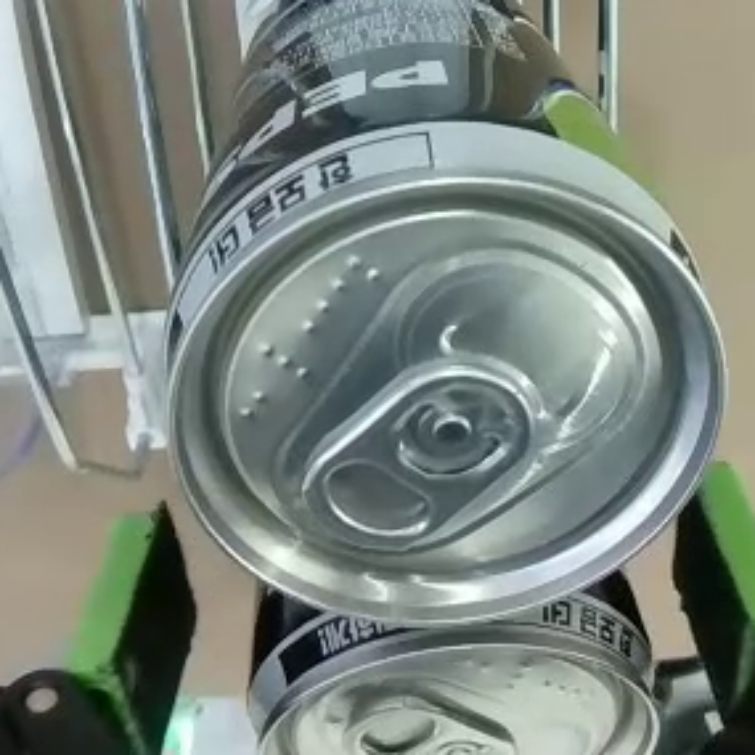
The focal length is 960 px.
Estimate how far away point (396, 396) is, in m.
0.088
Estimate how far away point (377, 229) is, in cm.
8.2
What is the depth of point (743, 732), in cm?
8.4
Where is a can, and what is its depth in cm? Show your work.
Pixel: (449, 351)
Edges: (173, 458), (627, 169)
Size in the image = sqrt((627 - 173)^2 + (458 - 169)^2) = 538 px
Actual size ≈ 5.2 cm
Distance from the camera = focal length * actual size / size in the image = 960 * 5.2 / 538 = 9.3 cm
